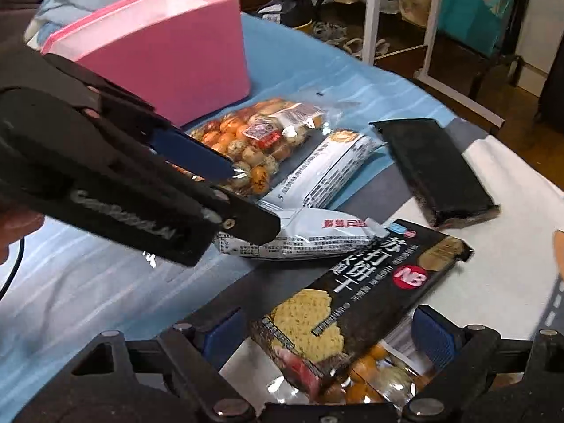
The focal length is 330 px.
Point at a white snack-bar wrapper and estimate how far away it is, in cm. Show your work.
Position in the image: (331, 164)
Endpoints: (307, 157), (339, 190)
Apparent size = sqrt((339 - 307)**2 + (190 - 157)**2) = 46 px
True size ~ 3.4 cm
Distance from the camera = focal length * true size / apparent size = 330 * 3.4 / 46 = 24.4 cm
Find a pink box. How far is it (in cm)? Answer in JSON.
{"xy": [171, 44], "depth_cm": 22.1}
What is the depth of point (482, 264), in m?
0.20
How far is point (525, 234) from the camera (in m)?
0.22
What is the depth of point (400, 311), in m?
0.16
